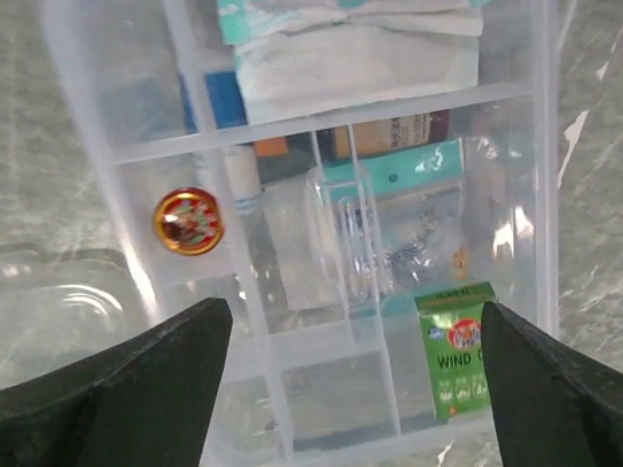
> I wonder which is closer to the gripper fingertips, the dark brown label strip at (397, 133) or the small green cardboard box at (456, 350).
the small green cardboard box
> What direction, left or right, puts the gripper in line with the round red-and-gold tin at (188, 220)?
left
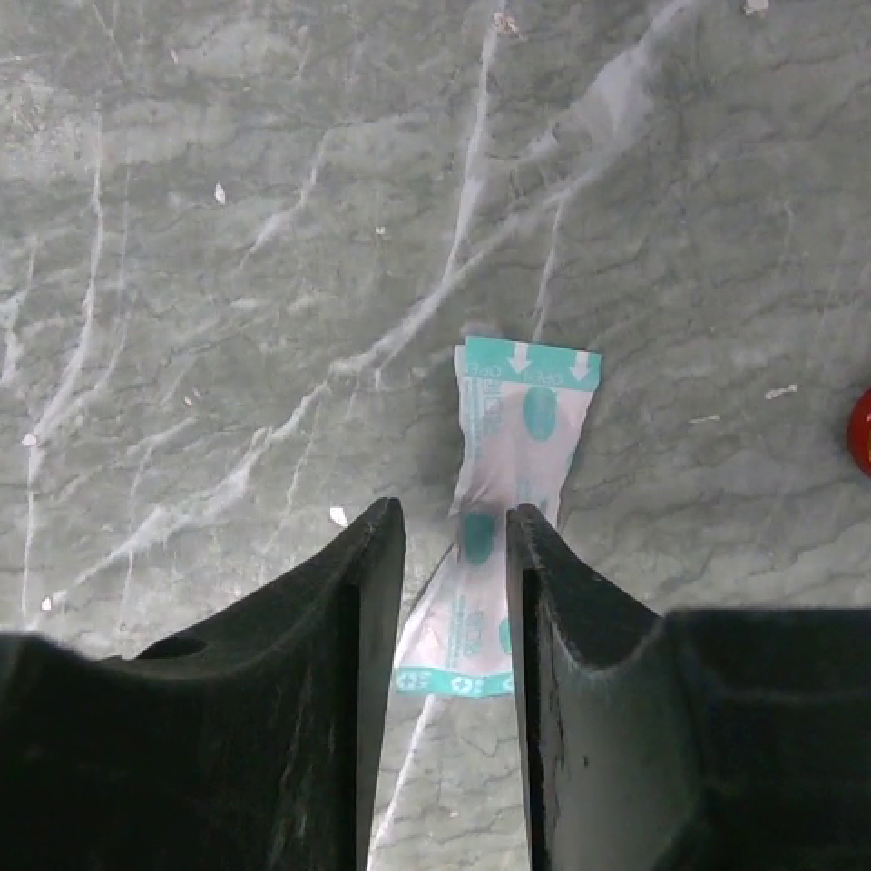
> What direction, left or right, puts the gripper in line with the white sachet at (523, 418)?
right
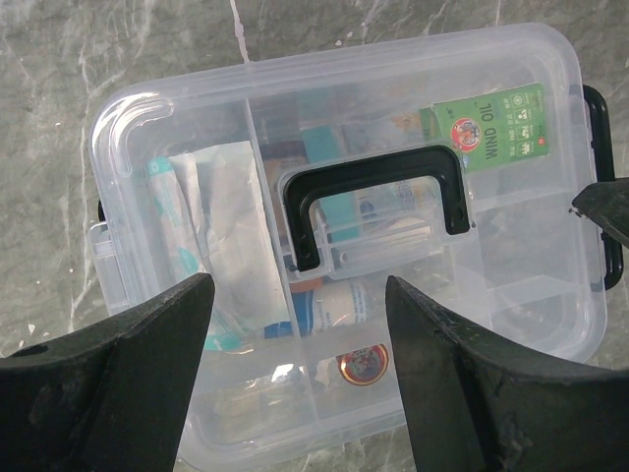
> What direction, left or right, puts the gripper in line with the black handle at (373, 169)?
right
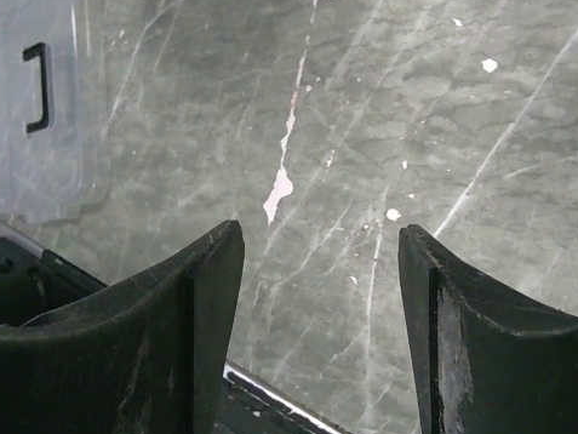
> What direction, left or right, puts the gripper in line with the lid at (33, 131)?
left
